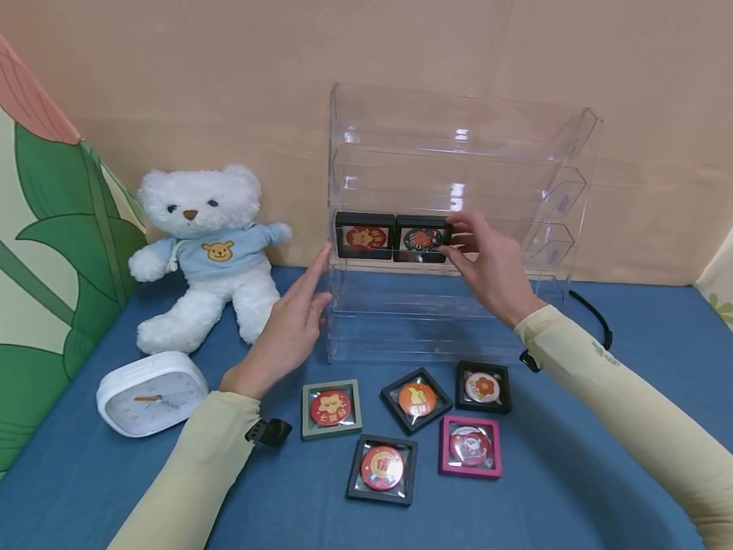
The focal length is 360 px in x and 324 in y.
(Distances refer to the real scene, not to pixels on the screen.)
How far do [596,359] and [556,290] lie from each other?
0.314m

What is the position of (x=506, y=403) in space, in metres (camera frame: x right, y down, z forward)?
(0.189, 0.193, 0.470)

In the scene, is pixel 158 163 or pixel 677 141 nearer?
pixel 677 141

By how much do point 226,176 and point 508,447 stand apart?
21.64 inches

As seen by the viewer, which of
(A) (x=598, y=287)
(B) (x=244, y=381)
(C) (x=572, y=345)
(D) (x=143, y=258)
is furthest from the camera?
(A) (x=598, y=287)

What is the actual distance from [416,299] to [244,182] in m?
0.324

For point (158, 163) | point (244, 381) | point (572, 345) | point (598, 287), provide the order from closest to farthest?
1. point (572, 345)
2. point (244, 381)
3. point (598, 287)
4. point (158, 163)

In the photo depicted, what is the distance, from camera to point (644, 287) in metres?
0.659

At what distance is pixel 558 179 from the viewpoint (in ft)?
1.567

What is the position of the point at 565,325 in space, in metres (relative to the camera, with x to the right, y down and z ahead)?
(0.203, 0.058, 0.349)

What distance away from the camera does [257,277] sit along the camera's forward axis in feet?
1.868

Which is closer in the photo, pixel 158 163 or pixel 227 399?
pixel 227 399

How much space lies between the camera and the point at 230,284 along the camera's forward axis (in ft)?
1.866

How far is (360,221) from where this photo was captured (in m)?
0.441

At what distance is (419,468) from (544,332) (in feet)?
0.774

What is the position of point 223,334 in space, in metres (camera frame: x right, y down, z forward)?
(-0.203, 0.095, 0.555)

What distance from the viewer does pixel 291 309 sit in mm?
405

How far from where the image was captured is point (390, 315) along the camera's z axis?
0.579 metres

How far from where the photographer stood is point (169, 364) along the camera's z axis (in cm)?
43.5

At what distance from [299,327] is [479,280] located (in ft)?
0.671

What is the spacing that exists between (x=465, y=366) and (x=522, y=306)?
0.573ft

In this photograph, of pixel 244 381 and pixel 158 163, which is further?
pixel 158 163

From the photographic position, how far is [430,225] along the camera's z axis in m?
0.436
